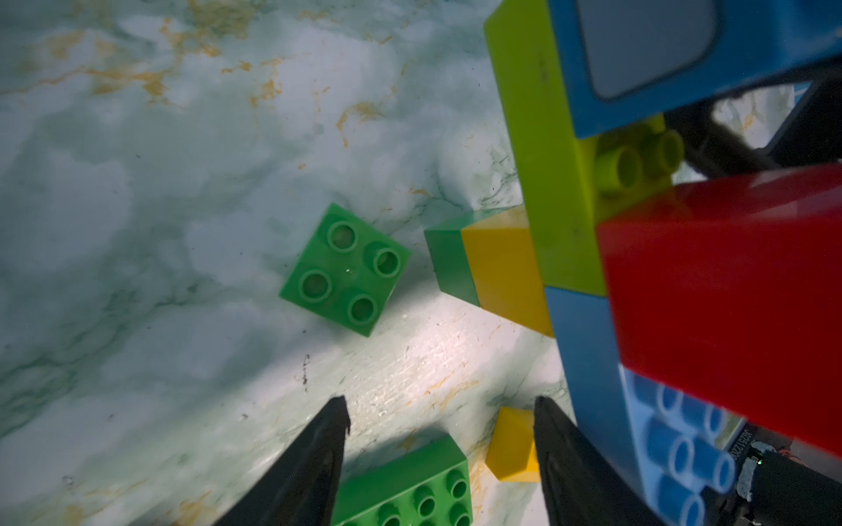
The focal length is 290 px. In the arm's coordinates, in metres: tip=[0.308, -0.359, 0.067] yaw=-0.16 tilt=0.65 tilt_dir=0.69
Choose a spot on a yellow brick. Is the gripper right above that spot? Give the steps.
Yellow brick: pixel (501, 272)
Going straight down, the gripper lands at: (386, 360)
Error right in the picture: about 0.022 m
Error up in the picture: about 0.042 m
Picture right, in the arm's axes = (cos(yaw), sin(yaw)) = (cos(-0.16), sin(-0.16)) = (0.987, -0.159)
Picture up, in the arm's axes = (-sin(yaw), cos(yaw)) = (0.159, 0.987)
Move = error right * picture right + error up * picture up = 0.022 * (0.987, -0.159) + 0.042 * (0.159, 0.987) = (0.028, 0.038) m
Target = tip + move = (0.308, -0.359) + (0.028, 0.038) = (0.336, -0.321) m
Distance to move = sqrt(0.028^2 + 0.038^2) = 0.047 m
Lined up (within 0.02 m)? 0.047 >= 0.02, so no
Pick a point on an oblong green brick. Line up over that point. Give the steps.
Oblong green brick: pixel (409, 488)
Going straight down, the gripper lands at: (386, 360)
Error right in the picture: about 0.005 m
Error up in the picture: about -0.048 m
Picture right, in the arm's axes = (cos(yaw), sin(yaw)) = (cos(-0.16), sin(-0.16)) = (0.987, -0.159)
Picture up, in the arm's axes = (-sin(yaw), cos(yaw)) = (0.159, 0.987)
Move = error right * picture right + error up * picture up = 0.005 * (0.987, -0.159) + (-0.048) * (0.159, 0.987) = (-0.003, -0.048) m
Target = tip + move = (0.308, -0.359) + (-0.003, -0.048) = (0.305, -0.407) m
Distance to move = sqrt((-0.003)^2 + (-0.048)^2) = 0.048 m
Lined up already (within 0.02 m)? 0.048 >= 0.02, so no
